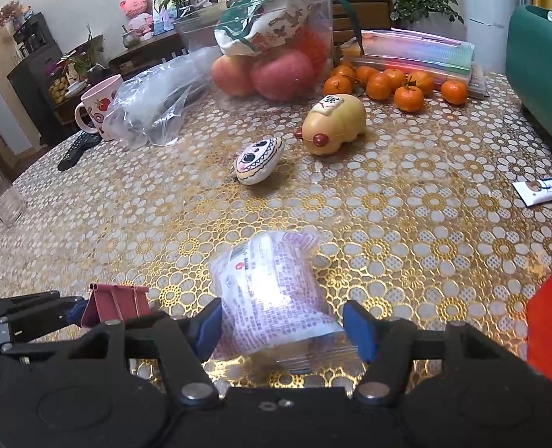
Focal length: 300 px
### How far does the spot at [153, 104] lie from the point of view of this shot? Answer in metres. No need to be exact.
0.36

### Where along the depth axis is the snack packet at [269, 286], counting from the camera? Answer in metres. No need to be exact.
0.13

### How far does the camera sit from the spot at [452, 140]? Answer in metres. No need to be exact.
0.25

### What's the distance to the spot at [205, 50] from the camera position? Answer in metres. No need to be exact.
0.36

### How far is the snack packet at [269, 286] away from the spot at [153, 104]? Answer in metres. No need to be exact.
0.34

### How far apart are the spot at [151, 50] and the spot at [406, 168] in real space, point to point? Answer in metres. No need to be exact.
1.82

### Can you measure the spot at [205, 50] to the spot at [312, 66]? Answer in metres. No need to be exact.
0.15

